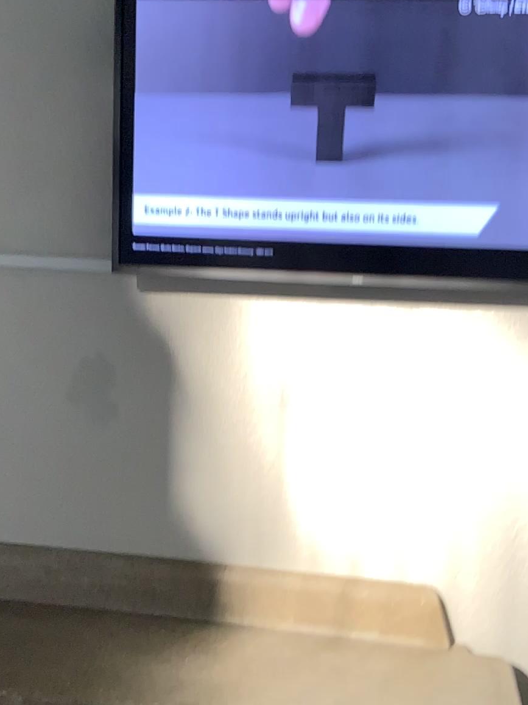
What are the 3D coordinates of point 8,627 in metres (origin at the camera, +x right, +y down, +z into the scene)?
(-0.67, 0.72, 2.51)

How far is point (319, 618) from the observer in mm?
2577

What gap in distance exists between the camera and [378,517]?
2.58m

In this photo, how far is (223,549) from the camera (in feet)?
8.73

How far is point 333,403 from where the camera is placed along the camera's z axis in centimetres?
256

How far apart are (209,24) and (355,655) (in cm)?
159

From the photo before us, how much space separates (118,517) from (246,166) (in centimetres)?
102

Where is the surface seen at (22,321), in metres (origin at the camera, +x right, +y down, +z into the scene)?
(-0.66, -0.08, 2.65)

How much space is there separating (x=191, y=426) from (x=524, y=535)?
91 cm

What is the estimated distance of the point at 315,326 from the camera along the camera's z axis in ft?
8.35

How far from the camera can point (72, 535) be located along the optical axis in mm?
2717

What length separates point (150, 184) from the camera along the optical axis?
8.08 feet

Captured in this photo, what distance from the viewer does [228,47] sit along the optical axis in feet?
7.86

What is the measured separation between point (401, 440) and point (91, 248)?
3.13 ft

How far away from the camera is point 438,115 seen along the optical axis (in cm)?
233

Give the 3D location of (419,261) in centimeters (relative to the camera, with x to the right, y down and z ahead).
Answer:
(37, -22, 238)
